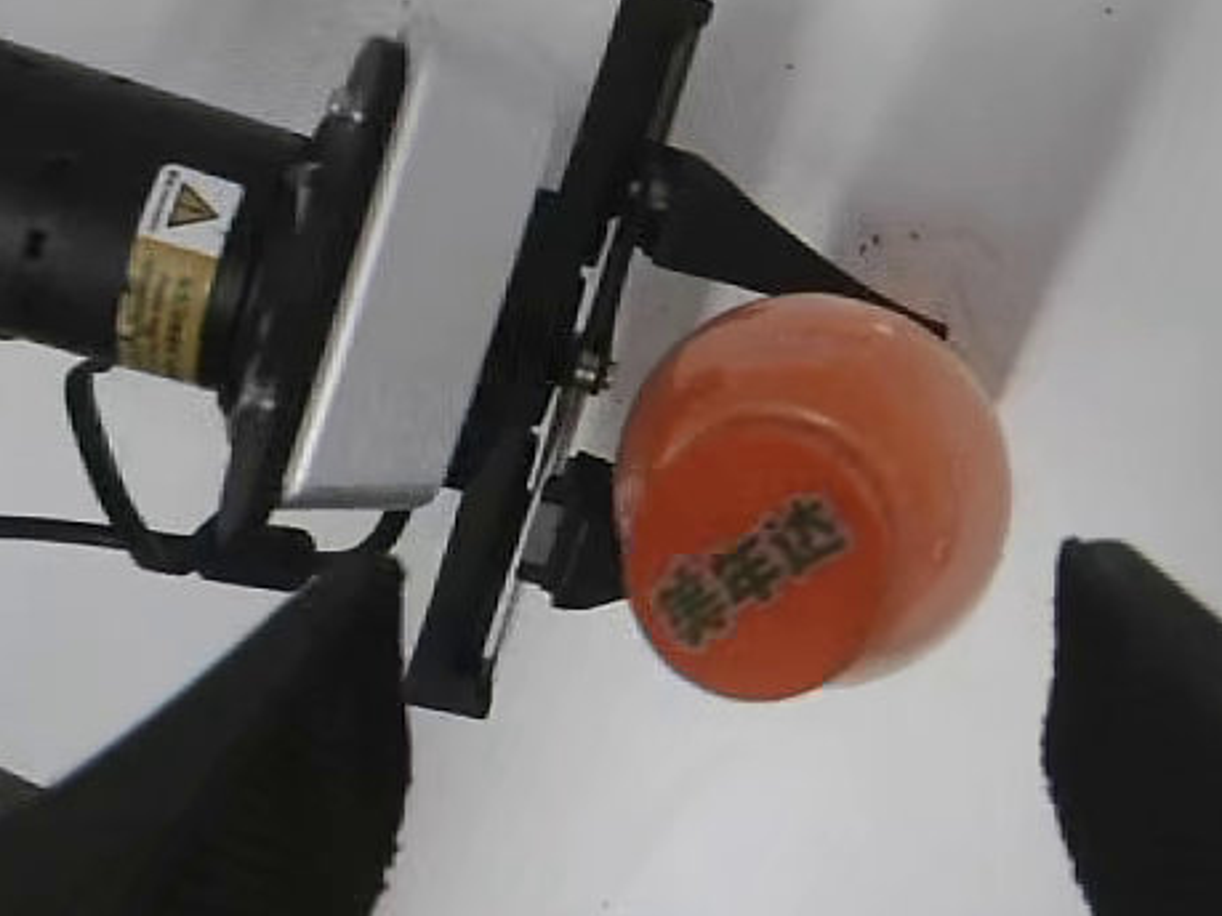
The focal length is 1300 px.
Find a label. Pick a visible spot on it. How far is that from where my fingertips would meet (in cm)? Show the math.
Where the fingertips would meet: at (730, 651), depth ≈ 12.1 cm
Label: at (190, 211), depth ≈ 24.6 cm
Ahead = object depth - fingertip depth = 24.6 - 12.1 = 12.5 cm
Right of the fingertips ≈ -10.2 cm
Down from the fingertips ≈ -5.7 cm
Total distance = sqrt(ahead^2 + right^2 + down^2) = sqrt(12.5^2 + (-10.2)^2 + (-5.7)^2) = 17.1 cm
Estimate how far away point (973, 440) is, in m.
0.18
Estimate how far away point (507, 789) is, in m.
0.40
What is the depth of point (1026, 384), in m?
0.37
